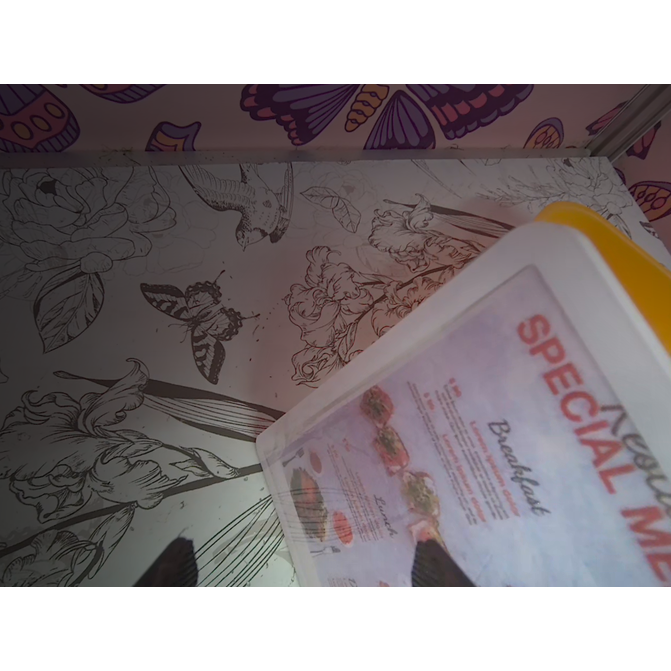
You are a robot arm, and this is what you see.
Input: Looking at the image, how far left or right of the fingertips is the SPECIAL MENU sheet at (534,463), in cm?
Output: 6.6 right
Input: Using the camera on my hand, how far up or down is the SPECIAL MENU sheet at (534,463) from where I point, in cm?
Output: 1.4 up
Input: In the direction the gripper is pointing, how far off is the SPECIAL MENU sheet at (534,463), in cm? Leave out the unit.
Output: 1.8
